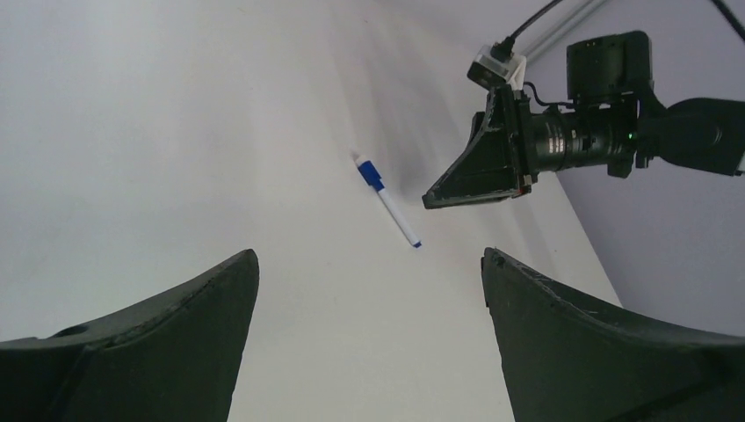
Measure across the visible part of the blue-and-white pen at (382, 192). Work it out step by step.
Actual size ≈ 12.2 cm
Endpoints: (354, 152), (420, 245)
Size in the image = √((420 - 354)² + (245 - 152)²) = 114 px
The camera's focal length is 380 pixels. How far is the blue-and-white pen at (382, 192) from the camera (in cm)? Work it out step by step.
Distance from the camera = focal length × actual size / size in the image = 380 × 12.2 / 114 = 40.7 cm
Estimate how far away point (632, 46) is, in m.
0.33
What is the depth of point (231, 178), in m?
0.30
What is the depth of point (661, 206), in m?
0.68
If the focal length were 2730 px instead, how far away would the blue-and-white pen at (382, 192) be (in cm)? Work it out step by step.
Distance from the camera = focal length × actual size / size in the image = 2730 × 12.2 / 114 = 292.2 cm
